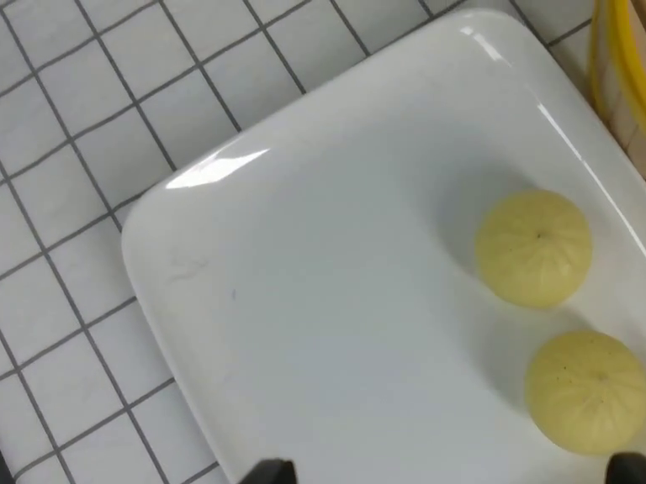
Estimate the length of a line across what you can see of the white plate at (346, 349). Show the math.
Actual size ≈ 24.4 cm
Edges: (209, 439), (643, 182)
Apparent size = √((643 − 209)² + (439 − 182)²) = 504 px
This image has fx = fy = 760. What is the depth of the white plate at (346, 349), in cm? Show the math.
Distance = focal length × actual size ÷ apparent size = 760 × 24.4 ÷ 504 = 36.8 cm
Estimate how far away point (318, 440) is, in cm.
37.6
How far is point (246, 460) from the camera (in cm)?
37.4
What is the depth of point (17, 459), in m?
0.40
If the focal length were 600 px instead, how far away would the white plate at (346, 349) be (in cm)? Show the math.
Distance = focal length × actual size ÷ apparent size = 600 × 24.4 ÷ 504 = 29.0 cm
